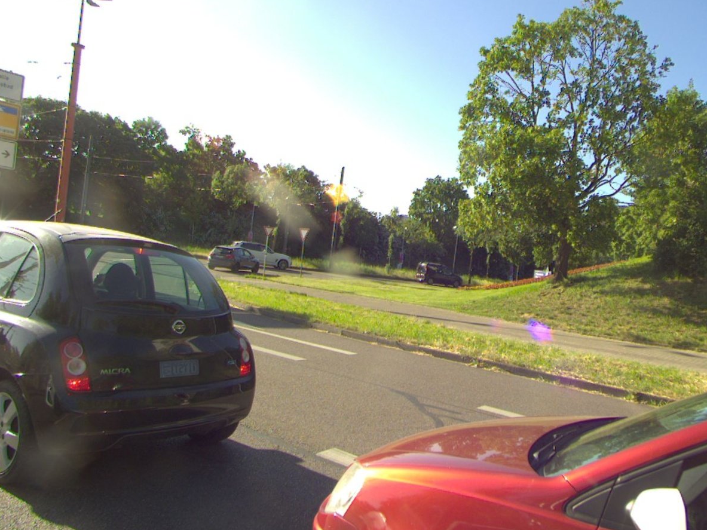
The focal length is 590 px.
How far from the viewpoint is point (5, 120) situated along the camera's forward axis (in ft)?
72.4

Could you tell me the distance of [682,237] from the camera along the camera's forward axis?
68.4 feet

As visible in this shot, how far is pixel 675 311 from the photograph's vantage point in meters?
17.7

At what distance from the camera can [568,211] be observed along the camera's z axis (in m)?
20.9

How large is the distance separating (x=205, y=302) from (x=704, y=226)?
19490mm

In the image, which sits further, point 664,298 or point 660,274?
point 660,274

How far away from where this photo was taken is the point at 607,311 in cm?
1910

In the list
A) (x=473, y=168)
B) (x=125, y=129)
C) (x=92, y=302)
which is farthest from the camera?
(x=125, y=129)

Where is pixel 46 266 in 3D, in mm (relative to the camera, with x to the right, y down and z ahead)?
(-1883, 13, 3863)

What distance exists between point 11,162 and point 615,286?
22.3 m

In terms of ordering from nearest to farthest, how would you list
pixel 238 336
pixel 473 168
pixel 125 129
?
pixel 238 336 → pixel 473 168 → pixel 125 129

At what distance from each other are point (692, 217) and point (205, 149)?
66062mm

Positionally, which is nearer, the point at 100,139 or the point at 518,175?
the point at 518,175

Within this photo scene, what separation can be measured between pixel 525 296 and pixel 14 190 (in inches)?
2405

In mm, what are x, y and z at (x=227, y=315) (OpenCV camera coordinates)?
(-927, 368, 4542)

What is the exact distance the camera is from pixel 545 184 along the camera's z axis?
67.7 feet

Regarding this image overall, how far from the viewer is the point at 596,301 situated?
20.2 metres

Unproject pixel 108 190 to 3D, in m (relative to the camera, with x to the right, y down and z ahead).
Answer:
(-26.56, -7.86, 67.84)

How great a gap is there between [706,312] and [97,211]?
67.7 metres

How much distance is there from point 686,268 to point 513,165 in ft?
24.5

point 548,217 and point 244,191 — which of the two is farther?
point 244,191

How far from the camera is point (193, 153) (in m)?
76.6

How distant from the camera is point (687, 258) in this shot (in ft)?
65.5
